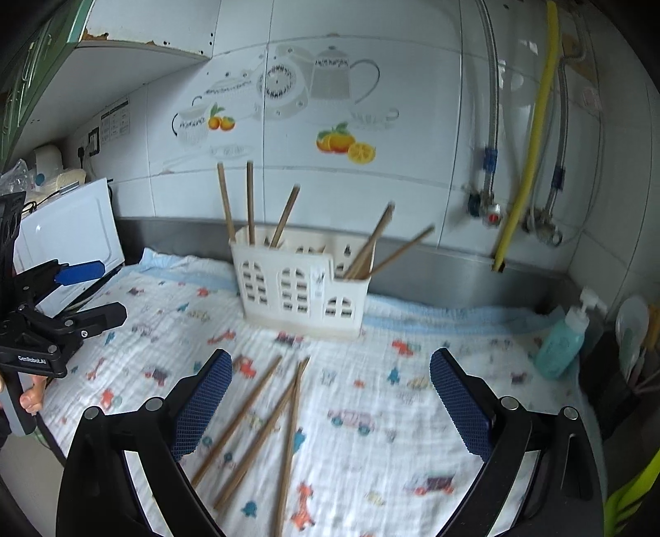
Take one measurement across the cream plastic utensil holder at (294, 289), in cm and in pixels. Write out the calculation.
Physical size ≈ 15.5 cm
Edges: (292, 333), (303, 229)
Size in pixels = √((303 - 292)² + (333 - 229)²) = 105 px
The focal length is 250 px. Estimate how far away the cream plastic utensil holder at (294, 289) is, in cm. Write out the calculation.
Depth = focal length · physical size / size in pixels = 250 · 15.5 / 105 = 36.9 cm
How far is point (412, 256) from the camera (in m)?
0.422
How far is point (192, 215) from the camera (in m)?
0.506
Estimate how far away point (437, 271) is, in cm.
42.3
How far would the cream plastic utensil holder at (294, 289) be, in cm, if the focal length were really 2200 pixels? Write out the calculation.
Depth = focal length · physical size / size in pixels = 2200 · 15.5 / 105 = 324.8 cm
